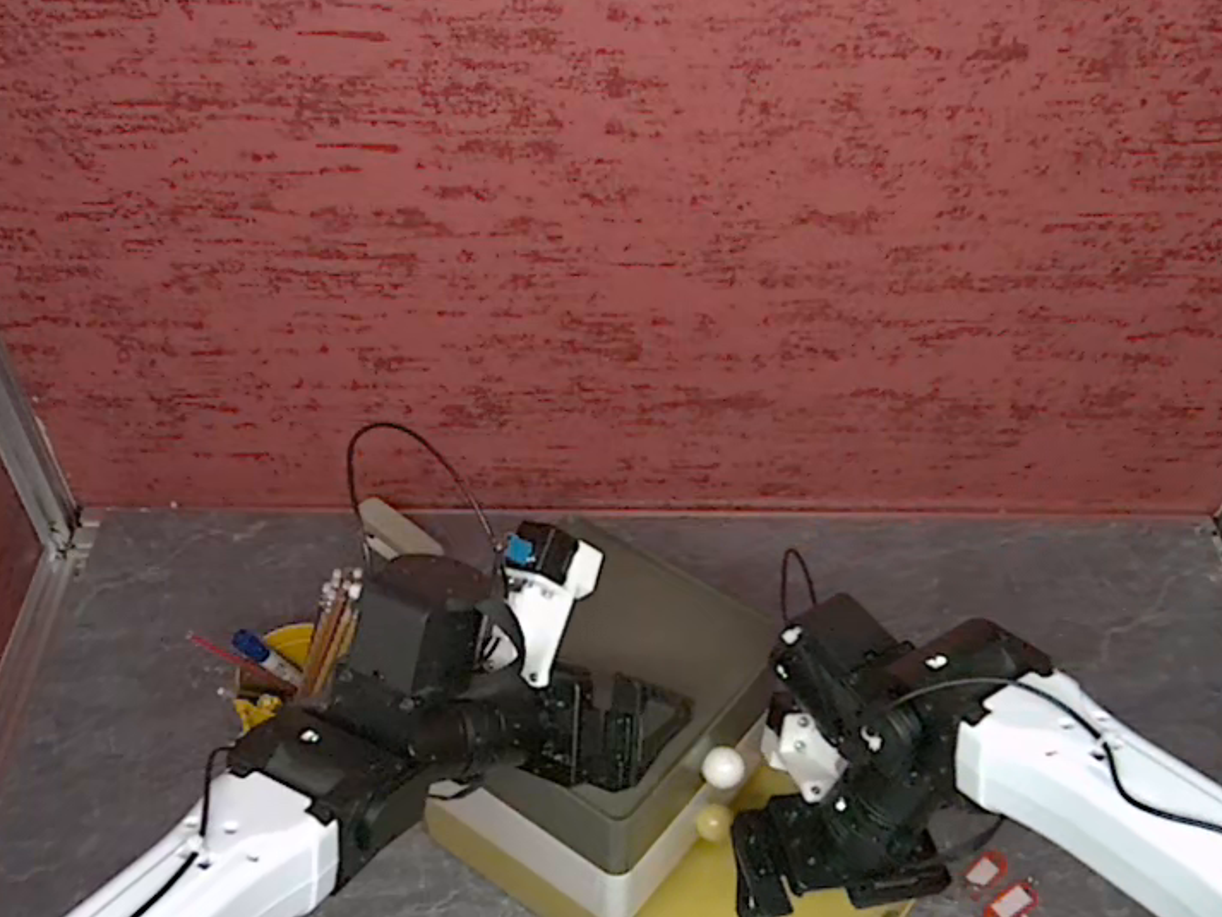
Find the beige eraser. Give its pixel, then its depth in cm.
(379, 525), 118.4 cm
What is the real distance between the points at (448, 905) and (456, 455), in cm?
46.4
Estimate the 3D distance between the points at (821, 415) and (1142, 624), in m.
0.35
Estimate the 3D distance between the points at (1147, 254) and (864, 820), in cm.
61.7
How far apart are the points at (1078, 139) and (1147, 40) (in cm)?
8.1
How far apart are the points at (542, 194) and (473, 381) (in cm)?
20.3
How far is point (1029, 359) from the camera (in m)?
1.13
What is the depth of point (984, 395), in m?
1.17
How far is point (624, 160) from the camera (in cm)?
97.6
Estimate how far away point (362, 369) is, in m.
1.14
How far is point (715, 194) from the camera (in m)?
0.99
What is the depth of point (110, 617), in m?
1.16
